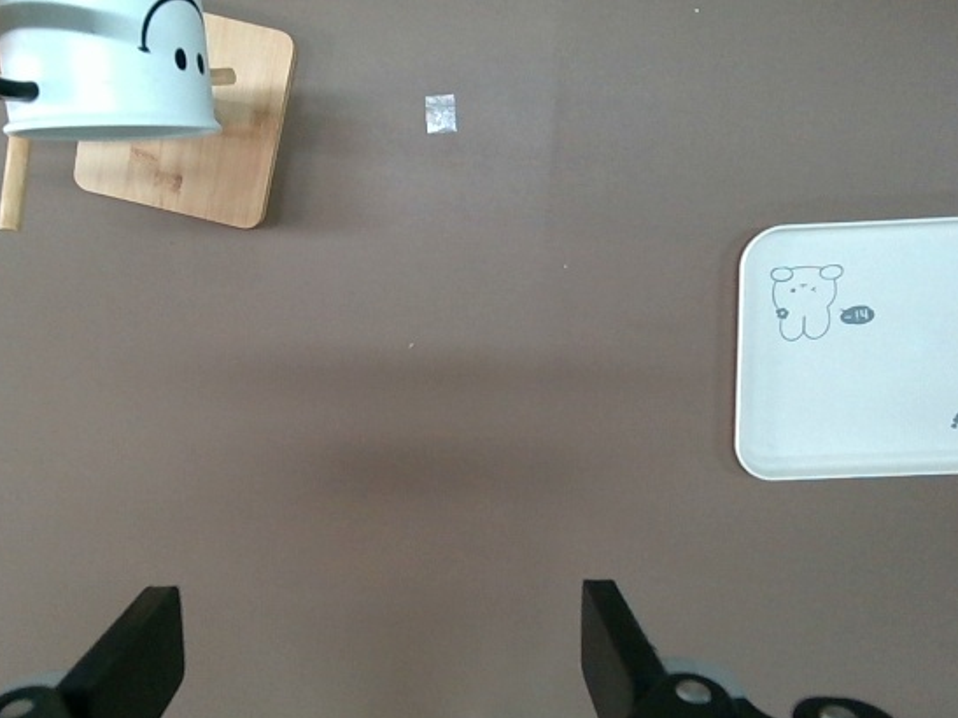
The forward distance from the fingertips along the gripper's axis to the cup @ (102,49) is 12.9 centimetres.
To center on the cup @ (102,49), the arm must translate left.
